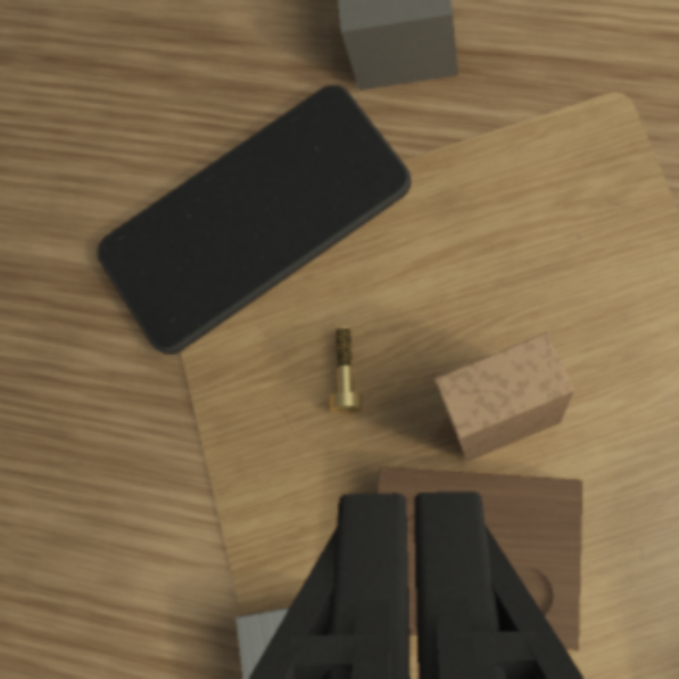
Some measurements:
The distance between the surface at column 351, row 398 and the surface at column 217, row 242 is 10.8 cm.
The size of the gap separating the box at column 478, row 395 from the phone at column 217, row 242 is 10.1 cm.
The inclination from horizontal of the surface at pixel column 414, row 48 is 90°.
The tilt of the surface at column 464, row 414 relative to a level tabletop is 0°.
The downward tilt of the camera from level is 72°.
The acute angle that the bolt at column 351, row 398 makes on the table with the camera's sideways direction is 88°.
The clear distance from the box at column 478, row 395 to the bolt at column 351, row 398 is 3.9 cm.
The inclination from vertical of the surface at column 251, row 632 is 90°.
